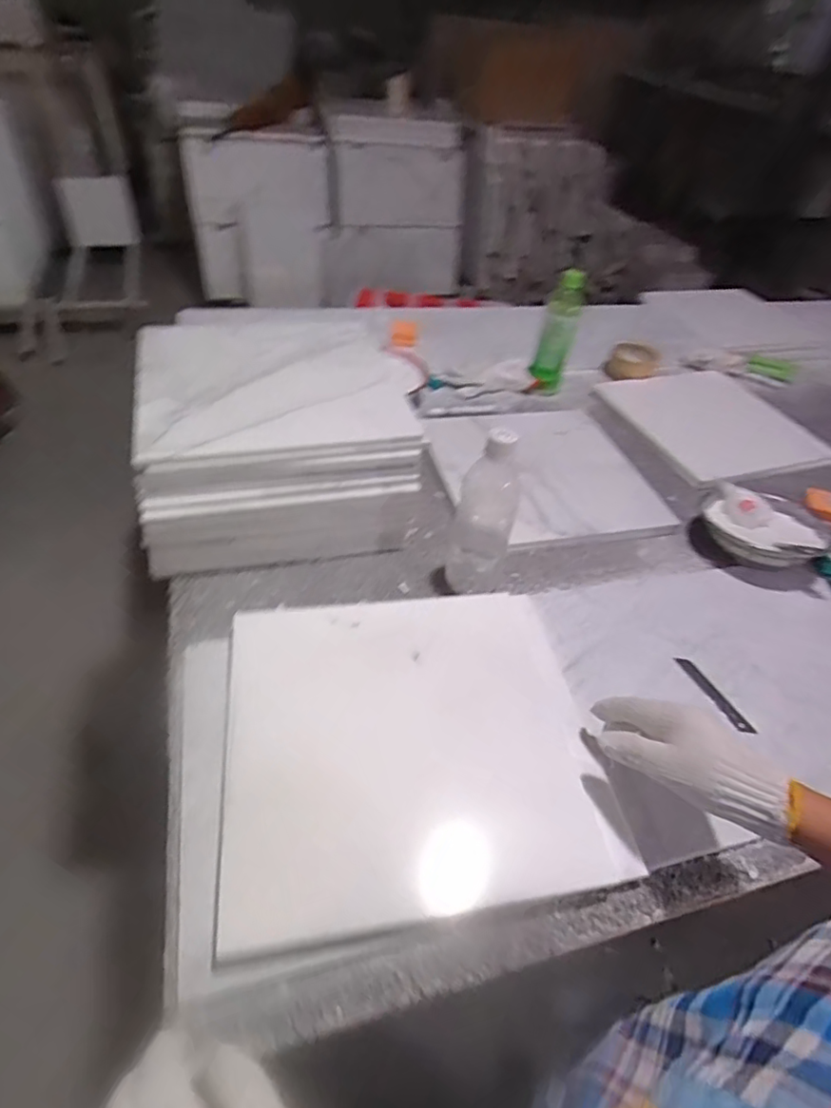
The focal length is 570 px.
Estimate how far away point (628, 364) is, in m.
1.112
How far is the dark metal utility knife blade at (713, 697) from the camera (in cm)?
61.3
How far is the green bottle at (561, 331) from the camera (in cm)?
100.5
